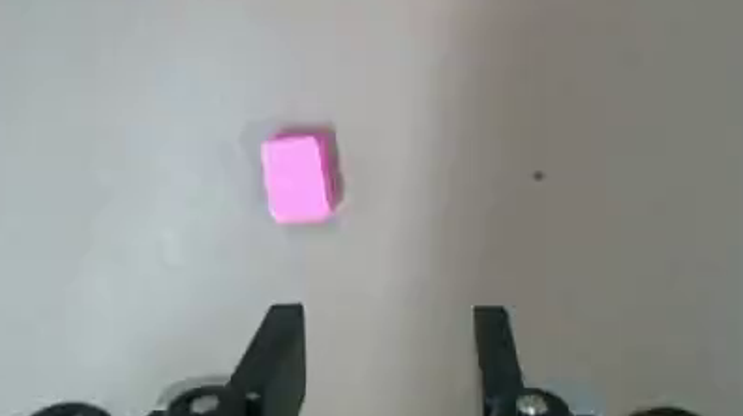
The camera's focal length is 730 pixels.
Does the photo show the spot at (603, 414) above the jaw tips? No.
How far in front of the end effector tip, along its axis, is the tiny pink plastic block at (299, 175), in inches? 5.1 inches from the fingertips.
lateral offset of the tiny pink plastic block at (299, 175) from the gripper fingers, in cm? It comes to 4.4 centimeters left.
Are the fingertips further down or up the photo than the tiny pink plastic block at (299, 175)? The fingertips are further down in the photo.
